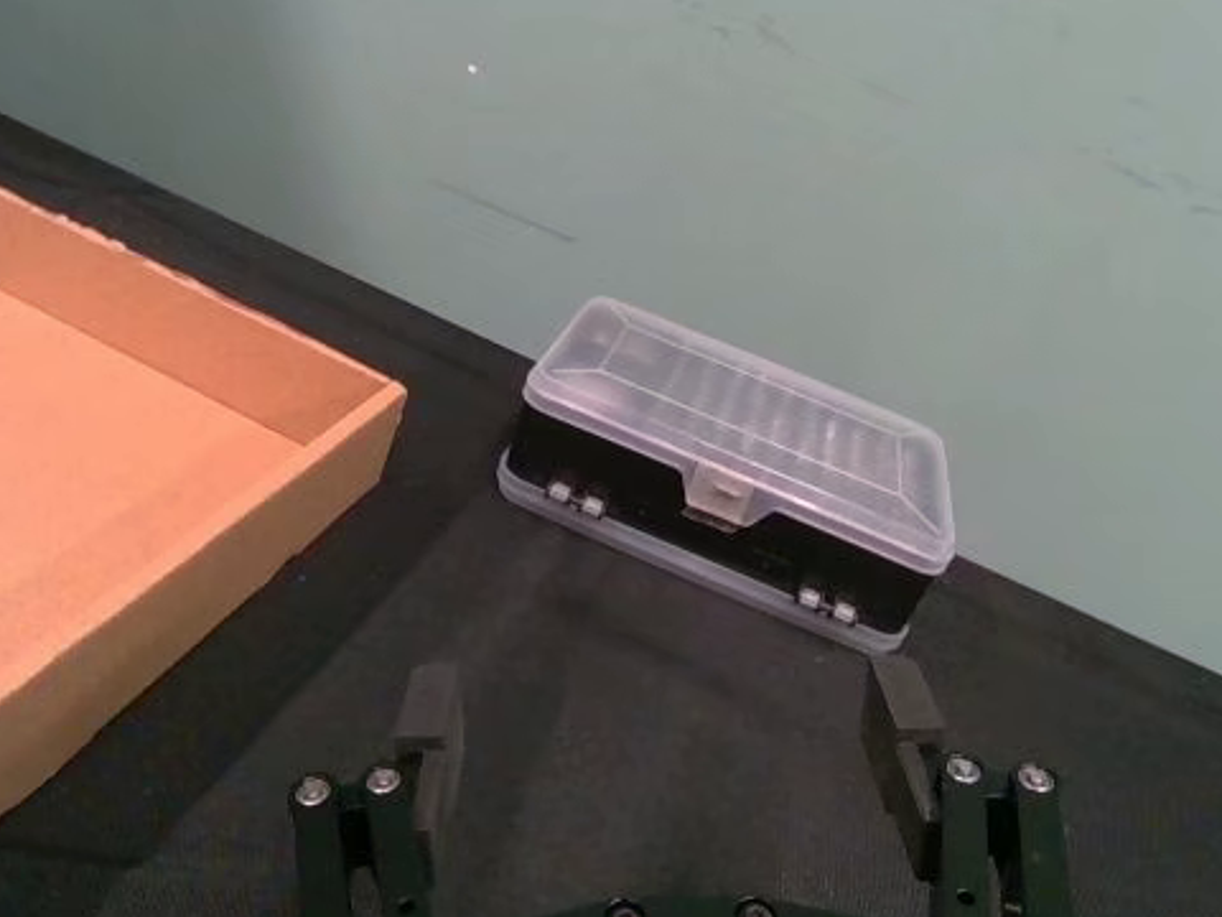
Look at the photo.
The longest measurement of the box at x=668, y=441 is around 6.0 inches.
